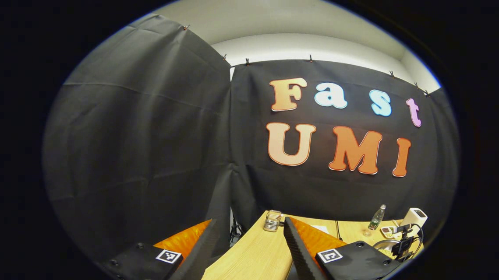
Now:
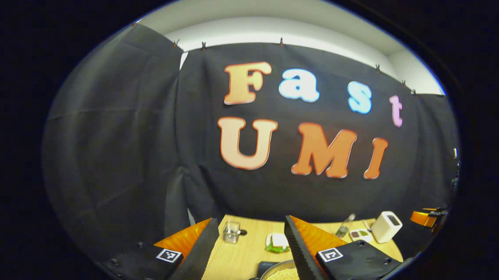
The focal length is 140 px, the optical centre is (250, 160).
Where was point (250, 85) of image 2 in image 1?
[291, 96]
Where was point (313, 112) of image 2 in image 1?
[344, 117]
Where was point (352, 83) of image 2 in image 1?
[372, 91]
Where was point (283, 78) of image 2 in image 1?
[317, 91]
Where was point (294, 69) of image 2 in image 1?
[325, 83]
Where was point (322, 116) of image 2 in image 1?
[351, 120]
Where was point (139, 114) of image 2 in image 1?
[202, 109]
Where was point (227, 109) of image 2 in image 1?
[273, 115]
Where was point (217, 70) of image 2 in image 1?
[262, 83]
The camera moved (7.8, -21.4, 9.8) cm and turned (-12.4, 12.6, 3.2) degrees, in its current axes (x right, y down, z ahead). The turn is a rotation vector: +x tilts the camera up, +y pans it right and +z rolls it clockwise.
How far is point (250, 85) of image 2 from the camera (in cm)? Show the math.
In image 1: (291, 96)
Lens distortion: too large to triangulate
Estimated depth ≈ 66.2 cm
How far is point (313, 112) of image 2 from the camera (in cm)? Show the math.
In image 1: (344, 117)
Lens distortion: too large to triangulate
Estimated depth ≈ 63.5 cm
